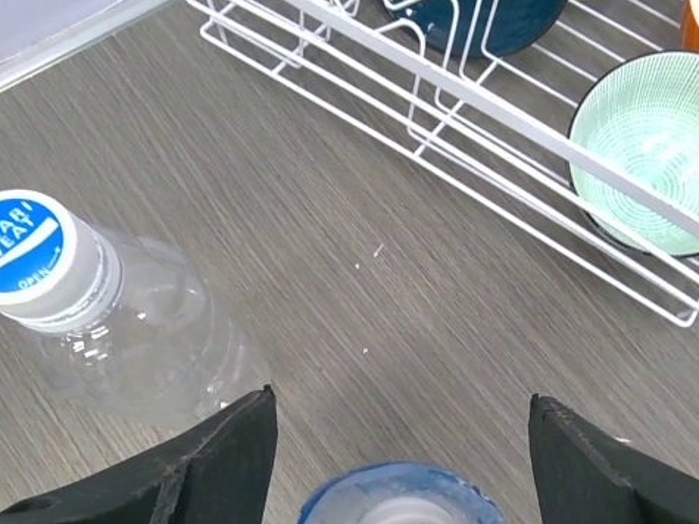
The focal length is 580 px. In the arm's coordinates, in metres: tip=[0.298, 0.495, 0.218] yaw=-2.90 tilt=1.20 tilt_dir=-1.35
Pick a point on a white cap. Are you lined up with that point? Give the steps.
White cap: at (21, 255)
Spot straight below the gripper: (382, 478)
Error right in the picture ≈ -0.090 m
Error up in the picture ≈ 0.029 m
Picture right, in the arm's axes = (cos(yaw), sin(yaw)) = (cos(-2.90), sin(-2.90)) = (-0.971, -0.239)
Picture up, in the arm's axes = (-sin(yaw), cos(yaw)) = (0.239, -0.971)
Move = error right * picture right + error up * picture up = -0.090 * (-0.971, -0.239) + 0.029 * (0.239, -0.971) = (0.094, -0.007) m
Goal = tip + move = (0.298, 0.495) + (0.094, -0.007) = (0.392, 0.488) m
Length of the move = sqrt(0.094^2 + (-0.007)^2) = 0.094 m
Lined up (within 0.02 m)? 0.094 >= 0.02, so no
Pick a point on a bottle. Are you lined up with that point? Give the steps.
Bottle: at (133, 333)
Spot straight below the gripper: (382, 478)
Error right in the picture ≈ -0.077 m
Error up in the picture ≈ 0.024 m
Picture right, in the arm's axes = (cos(yaw), sin(yaw)) = (cos(-2.90), sin(-2.90)) = (-0.971, -0.239)
Picture up, in the arm's axes = (-sin(yaw), cos(yaw)) = (0.239, -0.971)
Move = error right * picture right + error up * picture up = -0.077 * (-0.971, -0.239) + 0.024 * (0.239, -0.971) = (0.081, -0.005) m
Goal = tip + move = (0.298, 0.495) + (0.081, -0.005) = (0.379, 0.490) m
Length of the move = sqrt(0.081^2 + (-0.005)^2) = 0.081 m
Lined up (within 0.02 m)? 0.081 >= 0.02, so no
